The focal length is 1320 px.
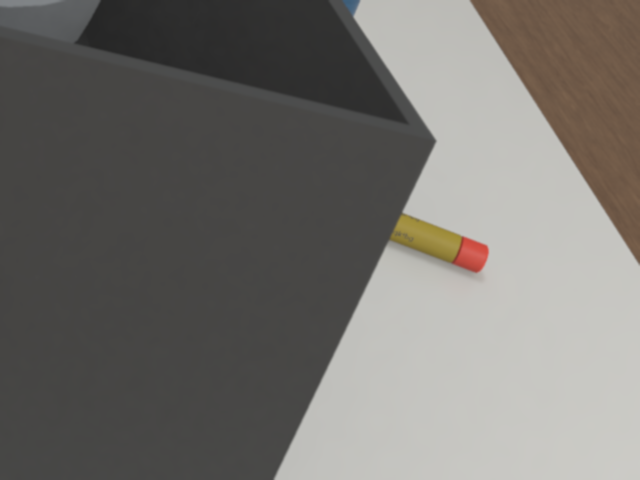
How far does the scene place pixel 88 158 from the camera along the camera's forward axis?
260 millimetres

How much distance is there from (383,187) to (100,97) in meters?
0.065

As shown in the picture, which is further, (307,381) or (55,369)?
(307,381)

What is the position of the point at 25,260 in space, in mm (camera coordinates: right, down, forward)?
(-60, 4, 269)

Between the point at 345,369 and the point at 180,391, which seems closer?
the point at 180,391

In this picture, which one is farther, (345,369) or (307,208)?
(345,369)

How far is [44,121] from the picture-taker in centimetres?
25.3

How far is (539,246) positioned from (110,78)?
13.30 inches

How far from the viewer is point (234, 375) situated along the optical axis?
0.988 ft

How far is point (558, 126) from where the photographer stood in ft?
9.377

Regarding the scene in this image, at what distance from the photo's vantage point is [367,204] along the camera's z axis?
28.4cm

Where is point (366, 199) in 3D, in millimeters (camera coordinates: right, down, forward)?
(10, -9, 283)

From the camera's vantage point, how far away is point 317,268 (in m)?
0.290

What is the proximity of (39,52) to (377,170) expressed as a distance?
76 millimetres

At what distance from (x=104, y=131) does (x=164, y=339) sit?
54 mm

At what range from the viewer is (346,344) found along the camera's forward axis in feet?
1.424

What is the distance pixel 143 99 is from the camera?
10.07 inches

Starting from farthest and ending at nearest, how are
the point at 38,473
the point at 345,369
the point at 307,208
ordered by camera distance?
the point at 345,369, the point at 38,473, the point at 307,208

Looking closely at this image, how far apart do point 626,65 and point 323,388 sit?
3.226 m

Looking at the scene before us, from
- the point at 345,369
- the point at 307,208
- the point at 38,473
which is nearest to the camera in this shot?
the point at 307,208

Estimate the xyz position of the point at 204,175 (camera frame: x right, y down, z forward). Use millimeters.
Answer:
(-23, -13, 269)

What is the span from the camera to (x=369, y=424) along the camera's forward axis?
15.75 inches

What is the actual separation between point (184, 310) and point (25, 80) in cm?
6.5
